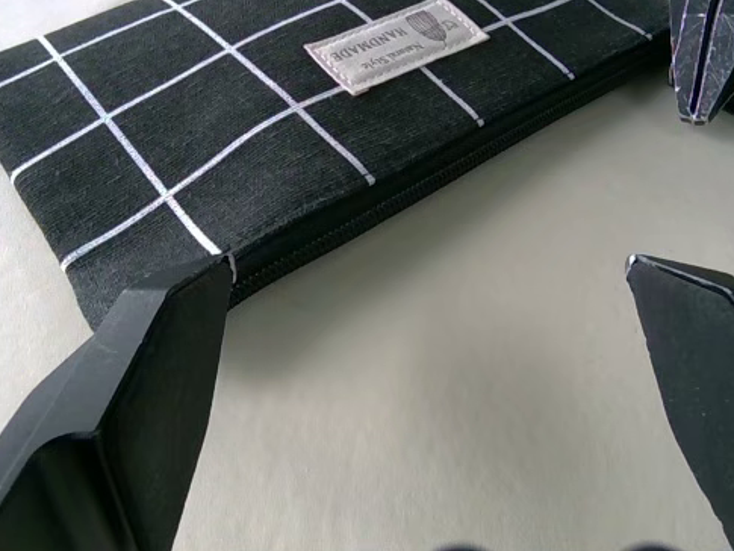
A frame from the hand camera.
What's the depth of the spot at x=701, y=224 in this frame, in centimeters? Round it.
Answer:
Roughly 17 centimeters.
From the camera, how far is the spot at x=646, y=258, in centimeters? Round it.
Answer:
Roughly 10 centimeters.
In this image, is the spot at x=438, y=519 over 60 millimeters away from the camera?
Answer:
Yes.
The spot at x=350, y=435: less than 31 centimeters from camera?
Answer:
Yes.
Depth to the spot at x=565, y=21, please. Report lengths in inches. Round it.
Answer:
Roughly 8 inches.
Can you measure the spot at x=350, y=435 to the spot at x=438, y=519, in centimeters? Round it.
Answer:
Roughly 3 centimeters.
